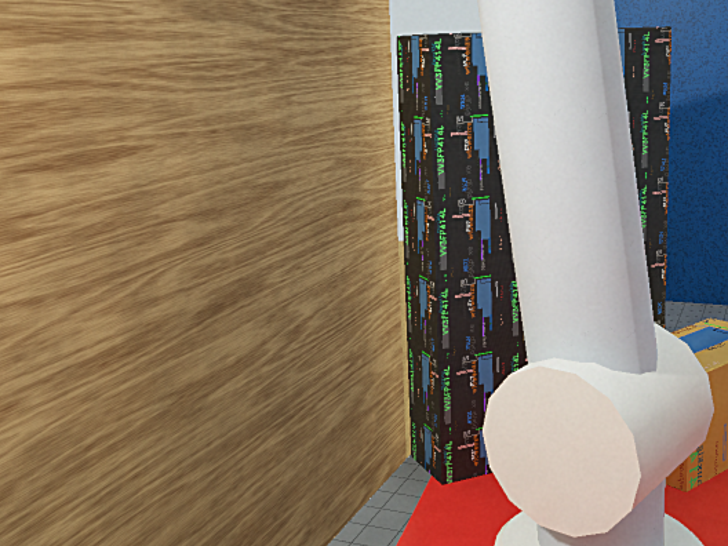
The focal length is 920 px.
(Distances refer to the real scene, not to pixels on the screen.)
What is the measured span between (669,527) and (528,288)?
0.163 meters

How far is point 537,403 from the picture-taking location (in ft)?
1.433

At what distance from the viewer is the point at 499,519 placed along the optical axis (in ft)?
1.917

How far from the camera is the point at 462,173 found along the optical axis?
0.588m

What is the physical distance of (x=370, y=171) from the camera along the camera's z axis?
1.096m

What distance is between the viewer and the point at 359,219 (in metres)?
1.076

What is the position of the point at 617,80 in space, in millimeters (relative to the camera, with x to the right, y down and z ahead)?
(119, -90, 424)

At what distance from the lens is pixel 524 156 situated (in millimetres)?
428

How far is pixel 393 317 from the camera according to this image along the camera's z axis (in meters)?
1.189

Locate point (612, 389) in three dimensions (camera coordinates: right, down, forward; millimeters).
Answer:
(114, 53, 417)

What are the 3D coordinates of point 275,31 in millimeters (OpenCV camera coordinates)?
(-86, -233, 879)

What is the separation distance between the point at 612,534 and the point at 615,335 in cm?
9.9

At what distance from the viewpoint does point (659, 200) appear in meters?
0.652

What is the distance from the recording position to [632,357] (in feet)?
1.423
